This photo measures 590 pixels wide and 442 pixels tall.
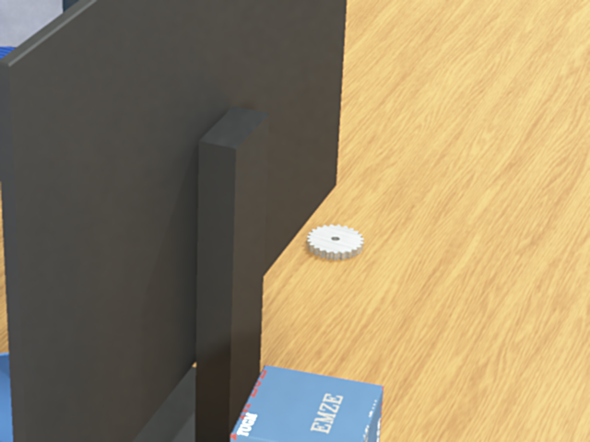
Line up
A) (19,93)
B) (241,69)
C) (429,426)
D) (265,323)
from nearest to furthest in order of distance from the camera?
(19,93), (241,69), (429,426), (265,323)

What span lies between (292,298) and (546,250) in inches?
9.54

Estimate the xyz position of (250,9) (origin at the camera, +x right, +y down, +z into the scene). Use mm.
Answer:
(-29, -136, 1132)

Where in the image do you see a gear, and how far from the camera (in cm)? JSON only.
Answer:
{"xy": [335, 242], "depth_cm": 153.2}

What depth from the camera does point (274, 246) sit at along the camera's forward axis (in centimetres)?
128.4

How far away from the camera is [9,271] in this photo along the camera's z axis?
897 millimetres

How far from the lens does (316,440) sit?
983 mm

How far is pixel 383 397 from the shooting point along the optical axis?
134.5 centimetres

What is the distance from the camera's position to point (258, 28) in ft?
3.787

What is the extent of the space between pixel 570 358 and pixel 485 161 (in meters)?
0.338

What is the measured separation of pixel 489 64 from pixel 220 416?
80.8cm

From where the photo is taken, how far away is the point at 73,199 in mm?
939

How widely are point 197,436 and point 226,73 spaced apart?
0.841 ft

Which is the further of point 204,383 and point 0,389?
point 0,389

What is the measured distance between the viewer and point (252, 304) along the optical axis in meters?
1.179

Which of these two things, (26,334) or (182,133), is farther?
(182,133)

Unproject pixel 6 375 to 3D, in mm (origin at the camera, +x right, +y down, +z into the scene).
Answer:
(-217, 116, 1326)

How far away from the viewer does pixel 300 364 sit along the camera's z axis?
4.526 ft
